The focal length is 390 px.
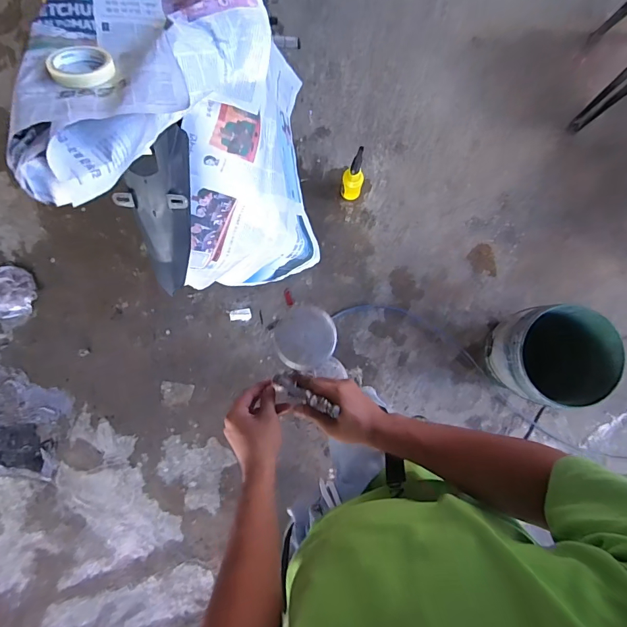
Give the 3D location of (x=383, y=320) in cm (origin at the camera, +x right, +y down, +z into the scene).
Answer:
(26.6, 2.6, 148.0)

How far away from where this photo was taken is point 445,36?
1708mm

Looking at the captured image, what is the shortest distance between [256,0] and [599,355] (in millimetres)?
1285

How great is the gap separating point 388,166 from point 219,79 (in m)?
0.979

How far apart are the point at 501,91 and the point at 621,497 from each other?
5.852 ft

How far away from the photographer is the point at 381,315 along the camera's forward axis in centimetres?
147.9

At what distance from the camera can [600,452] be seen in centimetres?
147.6

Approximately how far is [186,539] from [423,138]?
184.4 centimetres

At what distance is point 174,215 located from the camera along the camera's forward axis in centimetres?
89.4

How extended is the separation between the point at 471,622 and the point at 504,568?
0.135 feet

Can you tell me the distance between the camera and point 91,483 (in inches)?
56.98

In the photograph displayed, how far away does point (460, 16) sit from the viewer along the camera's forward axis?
1.718m

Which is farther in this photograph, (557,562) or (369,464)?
(369,464)

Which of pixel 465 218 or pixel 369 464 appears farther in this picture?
pixel 465 218

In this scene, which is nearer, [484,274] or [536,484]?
[536,484]

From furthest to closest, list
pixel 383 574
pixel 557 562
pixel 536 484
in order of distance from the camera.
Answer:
1. pixel 536 484
2. pixel 383 574
3. pixel 557 562

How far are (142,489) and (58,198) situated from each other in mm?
1232

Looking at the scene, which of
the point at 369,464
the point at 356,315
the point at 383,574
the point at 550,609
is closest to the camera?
the point at 550,609

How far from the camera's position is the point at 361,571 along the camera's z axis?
0.360 meters

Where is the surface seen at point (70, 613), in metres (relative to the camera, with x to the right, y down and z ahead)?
(-0.884, 1.092, 1.420)

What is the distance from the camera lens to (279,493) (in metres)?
1.447

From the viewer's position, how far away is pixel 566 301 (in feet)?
5.092

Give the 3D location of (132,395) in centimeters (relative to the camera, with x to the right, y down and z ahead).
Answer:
(-67.9, 30.8, 146.5)
